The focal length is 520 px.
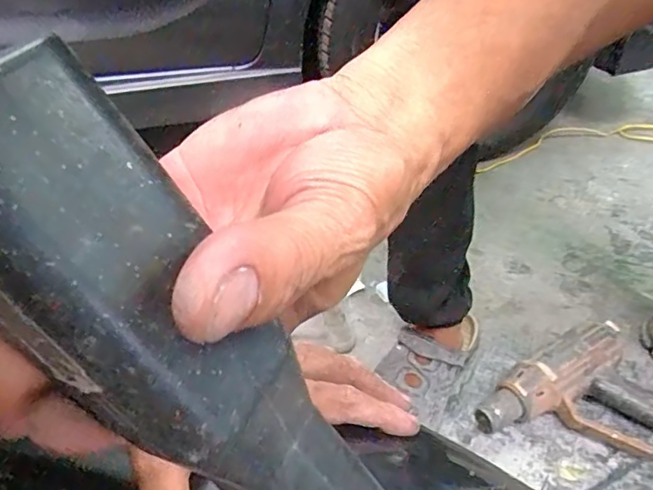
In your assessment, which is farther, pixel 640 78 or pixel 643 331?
pixel 640 78

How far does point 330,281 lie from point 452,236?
1.717ft

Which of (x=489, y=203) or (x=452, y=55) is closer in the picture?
(x=452, y=55)

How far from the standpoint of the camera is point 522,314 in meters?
0.890

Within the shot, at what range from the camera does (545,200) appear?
1209 mm

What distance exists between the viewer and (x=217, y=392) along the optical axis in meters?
0.115

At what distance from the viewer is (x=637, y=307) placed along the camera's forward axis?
2.838 ft

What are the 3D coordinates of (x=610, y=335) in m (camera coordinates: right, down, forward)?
(0.385, 0.123, 0.725)

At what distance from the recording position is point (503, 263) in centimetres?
99.6

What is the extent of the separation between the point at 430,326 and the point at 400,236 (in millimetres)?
134

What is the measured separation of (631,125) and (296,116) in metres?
1.558

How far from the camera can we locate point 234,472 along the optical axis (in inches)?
4.76

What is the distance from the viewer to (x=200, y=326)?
9.5cm

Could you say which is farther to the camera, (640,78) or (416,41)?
(640,78)

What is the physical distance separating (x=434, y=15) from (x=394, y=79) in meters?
0.035

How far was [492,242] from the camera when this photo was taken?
1058 millimetres

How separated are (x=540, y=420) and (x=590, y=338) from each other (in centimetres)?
13.2

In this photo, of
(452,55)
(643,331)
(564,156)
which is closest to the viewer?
(452,55)

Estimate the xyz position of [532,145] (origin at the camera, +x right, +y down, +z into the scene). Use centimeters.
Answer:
(54.7, -26.4, 141.2)

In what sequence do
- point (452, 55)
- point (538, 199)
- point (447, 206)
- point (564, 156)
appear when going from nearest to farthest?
point (452, 55) < point (447, 206) < point (538, 199) < point (564, 156)

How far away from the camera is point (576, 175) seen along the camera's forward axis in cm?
127.2

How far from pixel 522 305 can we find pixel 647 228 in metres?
0.361

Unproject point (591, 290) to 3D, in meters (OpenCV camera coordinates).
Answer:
(0.456, 0.079, 0.919)
